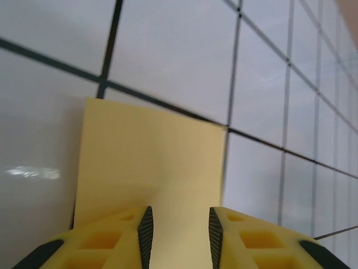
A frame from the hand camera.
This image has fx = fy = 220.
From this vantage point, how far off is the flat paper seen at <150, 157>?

Approx. 121 mm

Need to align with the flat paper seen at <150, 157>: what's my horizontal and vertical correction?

16 mm left / 8 mm up

